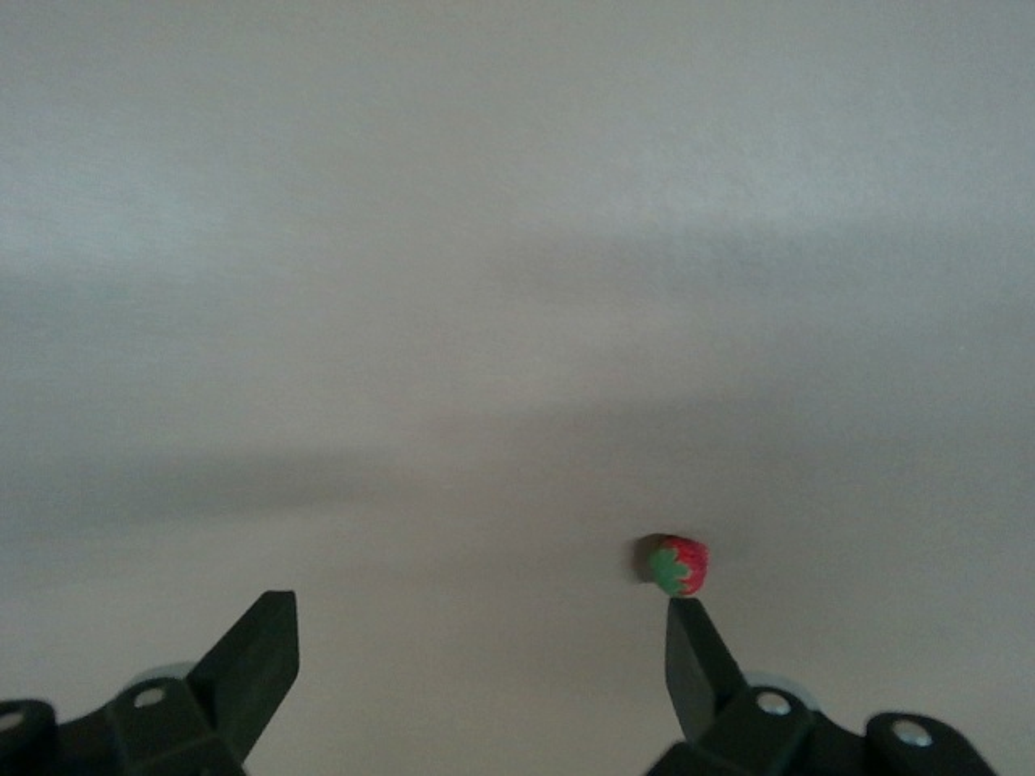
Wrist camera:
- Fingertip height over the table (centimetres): 17
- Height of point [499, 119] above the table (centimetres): 0
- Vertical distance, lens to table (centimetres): 31
